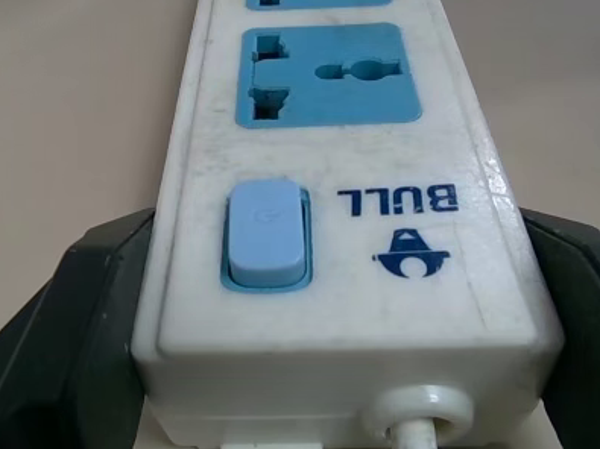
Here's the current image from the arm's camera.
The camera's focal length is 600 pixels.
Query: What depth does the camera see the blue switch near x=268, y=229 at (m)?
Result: 0.082 meters
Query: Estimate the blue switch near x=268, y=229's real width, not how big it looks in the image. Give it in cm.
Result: 1.2 centimeters
